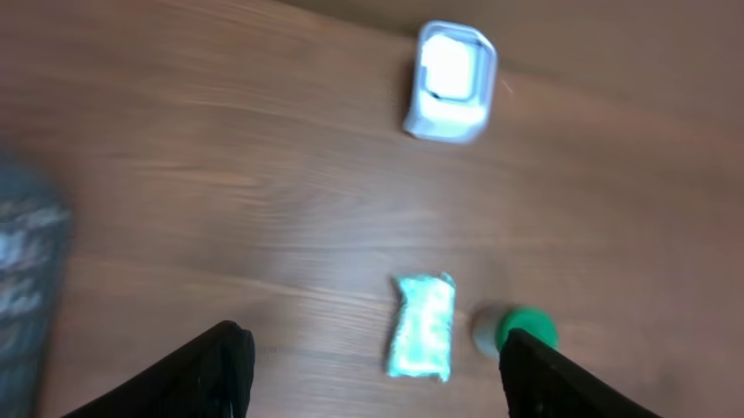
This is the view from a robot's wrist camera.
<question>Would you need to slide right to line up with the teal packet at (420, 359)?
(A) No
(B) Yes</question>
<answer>B</answer>
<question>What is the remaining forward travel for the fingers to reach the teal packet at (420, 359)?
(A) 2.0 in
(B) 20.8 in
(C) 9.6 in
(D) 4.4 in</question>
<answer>C</answer>
